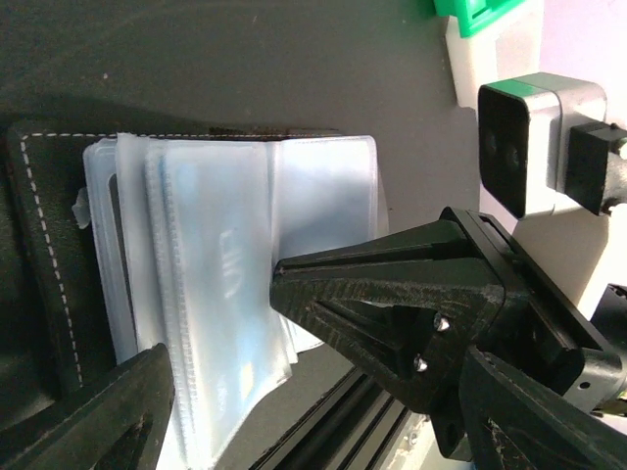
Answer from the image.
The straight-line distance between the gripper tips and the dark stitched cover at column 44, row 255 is 2.8 inches.
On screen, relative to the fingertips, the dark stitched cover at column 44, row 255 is higher.
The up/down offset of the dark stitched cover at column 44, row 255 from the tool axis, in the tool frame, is 1.1 inches up.
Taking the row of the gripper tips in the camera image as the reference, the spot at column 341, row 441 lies below it.
